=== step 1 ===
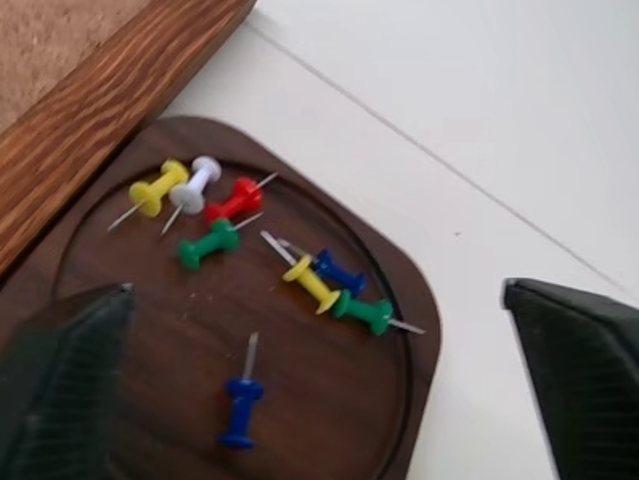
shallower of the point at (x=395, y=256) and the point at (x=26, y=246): the point at (x=26, y=246)
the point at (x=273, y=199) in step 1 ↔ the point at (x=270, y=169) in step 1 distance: 9 millimeters
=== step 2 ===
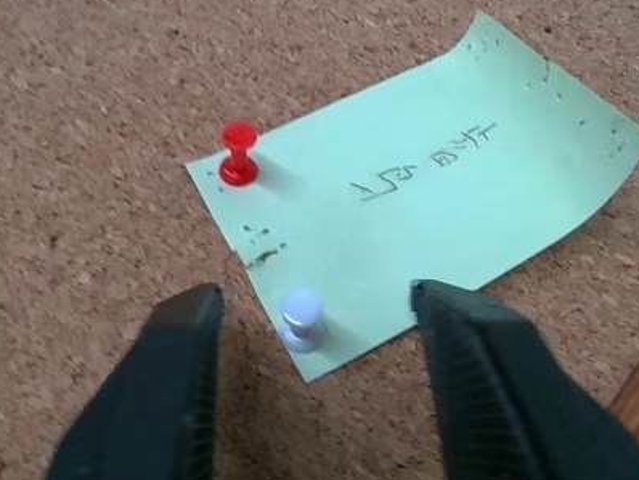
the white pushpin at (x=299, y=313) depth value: 107 millimeters
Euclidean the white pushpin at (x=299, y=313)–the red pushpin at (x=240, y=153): 34 millimeters
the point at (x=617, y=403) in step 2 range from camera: 109 millimeters
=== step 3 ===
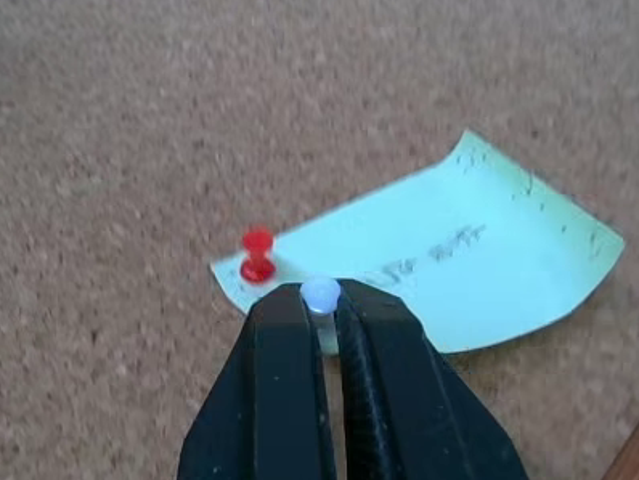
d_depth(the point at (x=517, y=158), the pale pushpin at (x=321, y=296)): 64 millimeters
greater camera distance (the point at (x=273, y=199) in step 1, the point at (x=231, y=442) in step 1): the point at (x=273, y=199) in step 1
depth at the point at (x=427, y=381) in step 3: 72 millimeters
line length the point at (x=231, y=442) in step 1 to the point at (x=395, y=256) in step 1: 74 millimeters
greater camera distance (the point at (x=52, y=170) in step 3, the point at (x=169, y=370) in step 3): the point at (x=52, y=170) in step 3
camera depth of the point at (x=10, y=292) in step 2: 109 millimeters
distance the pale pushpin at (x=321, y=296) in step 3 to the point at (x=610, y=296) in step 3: 76 millimeters
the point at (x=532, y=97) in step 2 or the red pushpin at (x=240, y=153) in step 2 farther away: the point at (x=532, y=97) in step 2
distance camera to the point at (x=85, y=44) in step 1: 145 millimeters
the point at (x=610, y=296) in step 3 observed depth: 144 millimeters
